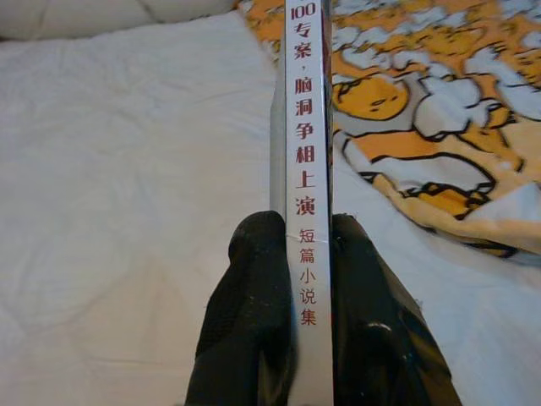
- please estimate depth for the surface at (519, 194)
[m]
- about 0.295 meters
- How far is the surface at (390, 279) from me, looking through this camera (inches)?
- about 2.6 inches
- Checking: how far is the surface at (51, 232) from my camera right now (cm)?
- about 36.0 centimeters
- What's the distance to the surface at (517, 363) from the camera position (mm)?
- about 240 millimeters
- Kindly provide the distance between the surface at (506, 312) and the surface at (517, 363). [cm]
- about 3.8 centimeters
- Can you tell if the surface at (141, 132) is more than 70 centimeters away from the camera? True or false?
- false
